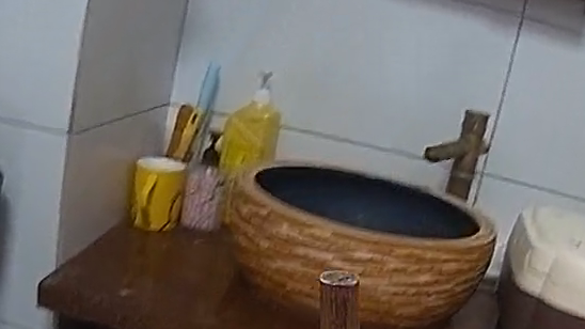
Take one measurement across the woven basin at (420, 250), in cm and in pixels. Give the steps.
True span: about 34.7 cm
Edge pixels: (229, 219), (484, 273)
Span in pixels = sqrt((484 - 229)^2 + (273 - 219)^2) = 261 px
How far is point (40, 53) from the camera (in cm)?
76.4
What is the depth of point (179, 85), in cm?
116.4
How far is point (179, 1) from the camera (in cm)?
107.3
